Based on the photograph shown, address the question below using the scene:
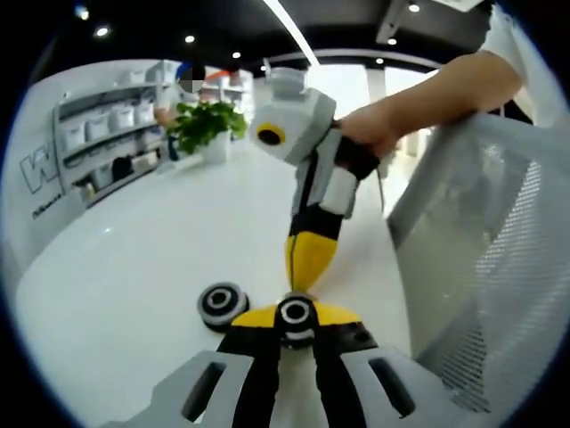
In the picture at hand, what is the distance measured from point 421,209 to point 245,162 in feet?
1.985

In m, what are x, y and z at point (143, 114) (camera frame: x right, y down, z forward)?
(-1.743, -1.233, 1.470)

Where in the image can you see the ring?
[282,313]

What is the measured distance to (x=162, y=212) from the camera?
0.349 m

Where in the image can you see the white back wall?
[37,168]

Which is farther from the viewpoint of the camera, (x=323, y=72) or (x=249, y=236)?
(x=323, y=72)

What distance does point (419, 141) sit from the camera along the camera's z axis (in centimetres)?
356.7

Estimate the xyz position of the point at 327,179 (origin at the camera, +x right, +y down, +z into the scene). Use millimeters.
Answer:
(26, -28, 132)

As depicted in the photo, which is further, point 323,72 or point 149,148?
point 323,72

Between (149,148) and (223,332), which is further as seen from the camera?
(149,148)

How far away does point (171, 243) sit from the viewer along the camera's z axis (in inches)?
9.46

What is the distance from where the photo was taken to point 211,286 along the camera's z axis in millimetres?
145

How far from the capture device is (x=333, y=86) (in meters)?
4.021

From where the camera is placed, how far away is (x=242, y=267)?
193 millimetres

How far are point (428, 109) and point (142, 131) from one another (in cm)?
300.1

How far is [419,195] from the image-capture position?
0.695 feet

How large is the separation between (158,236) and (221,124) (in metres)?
0.570

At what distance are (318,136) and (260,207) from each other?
187mm

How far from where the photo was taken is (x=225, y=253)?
21.5cm
